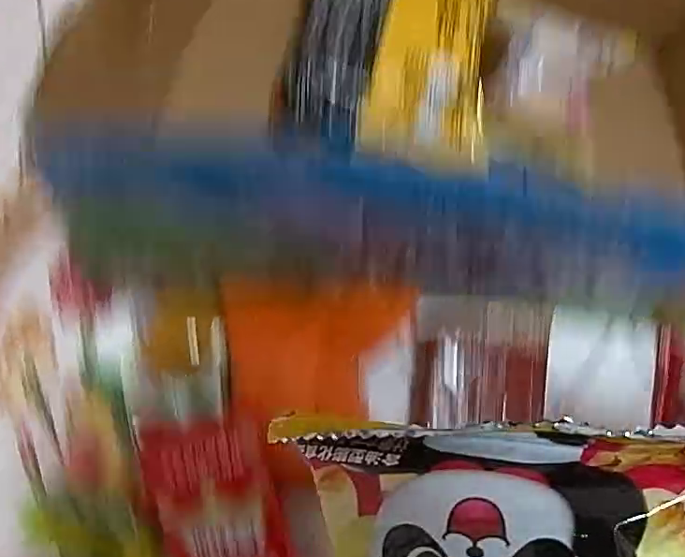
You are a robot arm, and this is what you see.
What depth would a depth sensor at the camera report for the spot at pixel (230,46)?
30.2 centimetres.

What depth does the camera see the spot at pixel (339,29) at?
28.1 centimetres.

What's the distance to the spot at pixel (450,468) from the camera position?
7.6 centimetres.

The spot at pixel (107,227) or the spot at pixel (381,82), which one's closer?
The spot at pixel (107,227).

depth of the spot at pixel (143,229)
21.0 centimetres.

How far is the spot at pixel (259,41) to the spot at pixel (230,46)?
1.6 centimetres.

